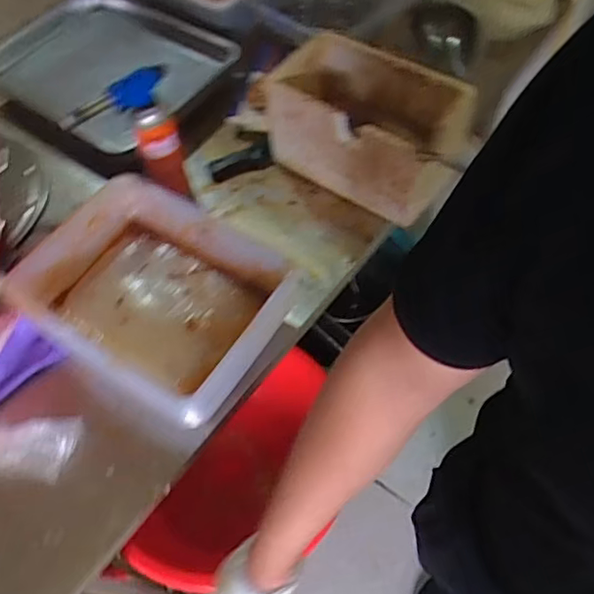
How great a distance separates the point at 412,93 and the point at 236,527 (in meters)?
1.02

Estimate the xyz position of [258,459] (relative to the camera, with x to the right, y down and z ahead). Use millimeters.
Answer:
(-95, 396, 1377)

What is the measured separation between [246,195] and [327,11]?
44.9 centimetres

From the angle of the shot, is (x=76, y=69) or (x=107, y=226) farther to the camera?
(x=76, y=69)

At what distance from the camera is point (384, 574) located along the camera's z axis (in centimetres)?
140.6

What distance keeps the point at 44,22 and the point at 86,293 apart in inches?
29.04

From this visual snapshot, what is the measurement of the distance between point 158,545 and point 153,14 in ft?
3.94

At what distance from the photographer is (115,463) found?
0.74 metres

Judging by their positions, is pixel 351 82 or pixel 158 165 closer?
pixel 351 82

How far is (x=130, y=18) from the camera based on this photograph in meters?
1.33

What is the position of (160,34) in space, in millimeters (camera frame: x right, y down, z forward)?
(-312, -599, 1277)

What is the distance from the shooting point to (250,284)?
805 millimetres

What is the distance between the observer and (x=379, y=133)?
0.79 meters

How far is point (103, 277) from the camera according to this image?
825mm

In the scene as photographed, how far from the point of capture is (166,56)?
51.38 inches

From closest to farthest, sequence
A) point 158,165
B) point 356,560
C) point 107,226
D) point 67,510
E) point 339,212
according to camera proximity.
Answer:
point 67,510, point 107,226, point 339,212, point 158,165, point 356,560

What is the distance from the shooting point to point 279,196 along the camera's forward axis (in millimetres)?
995

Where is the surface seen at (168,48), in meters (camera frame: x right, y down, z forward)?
(-0.298, -0.577, 1.294)

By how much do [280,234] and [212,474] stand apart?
0.68 meters

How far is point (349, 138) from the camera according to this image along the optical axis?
2.743ft

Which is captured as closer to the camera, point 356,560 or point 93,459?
point 93,459

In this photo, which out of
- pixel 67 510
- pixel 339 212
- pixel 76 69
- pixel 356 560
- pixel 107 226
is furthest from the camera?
pixel 356 560

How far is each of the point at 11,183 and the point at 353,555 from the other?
3.864 ft
